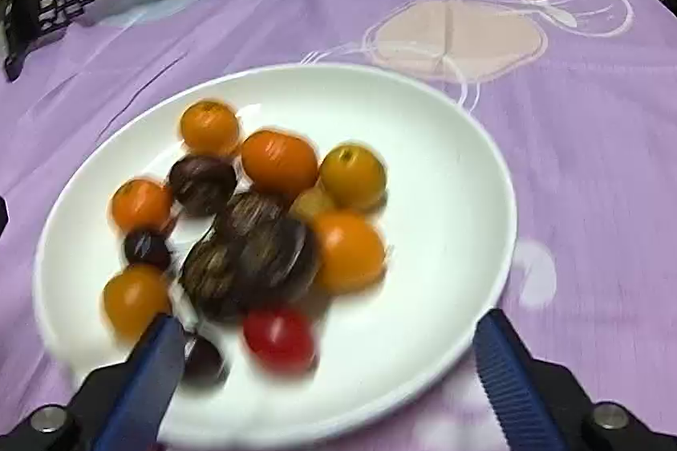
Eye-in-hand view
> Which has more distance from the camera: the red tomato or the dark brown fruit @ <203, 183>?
The dark brown fruit.
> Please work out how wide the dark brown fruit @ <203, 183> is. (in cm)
3.8 centimeters.
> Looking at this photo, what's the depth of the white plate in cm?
25.2 centimeters.
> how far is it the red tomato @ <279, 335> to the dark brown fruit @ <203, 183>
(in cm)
10.6 centimeters.
